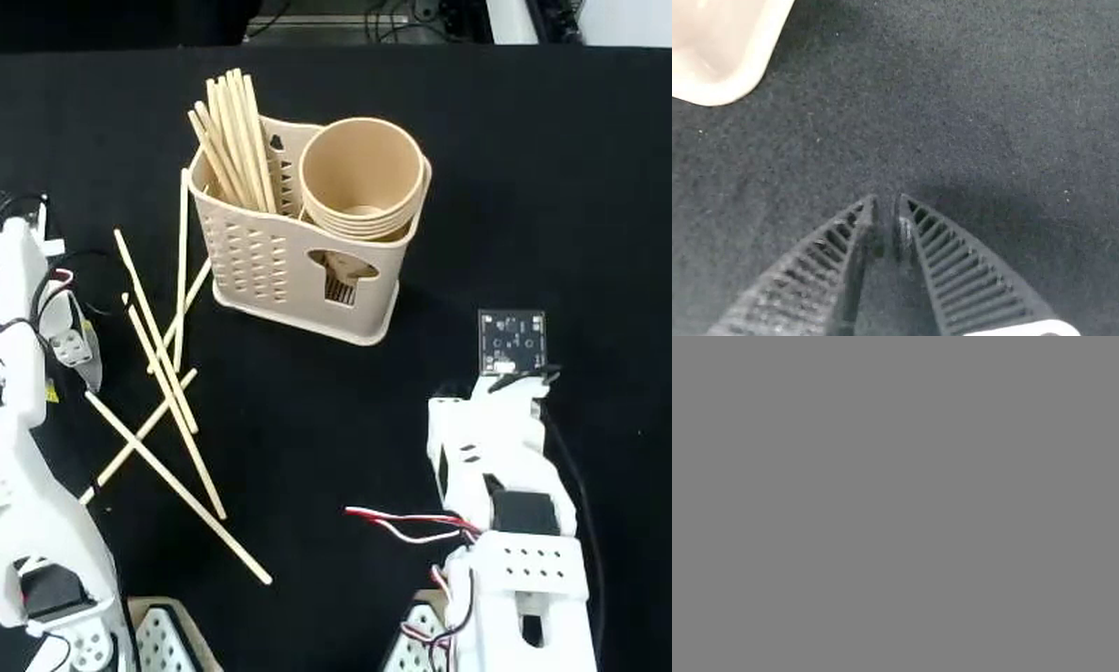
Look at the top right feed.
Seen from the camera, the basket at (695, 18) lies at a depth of 112 mm.
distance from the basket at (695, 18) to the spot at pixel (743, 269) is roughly 74 mm
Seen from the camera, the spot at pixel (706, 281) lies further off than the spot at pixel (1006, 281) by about 45 mm.
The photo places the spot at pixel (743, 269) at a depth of 136 mm.
